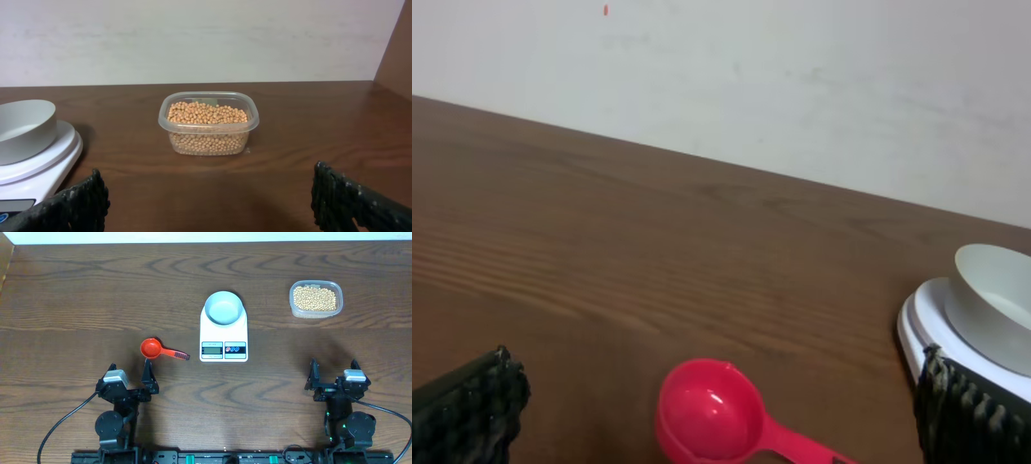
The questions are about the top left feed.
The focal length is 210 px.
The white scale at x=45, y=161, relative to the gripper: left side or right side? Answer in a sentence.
Measured against the claw, the white scale at x=45, y=161 lies left.

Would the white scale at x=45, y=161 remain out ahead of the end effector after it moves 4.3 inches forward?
Yes.

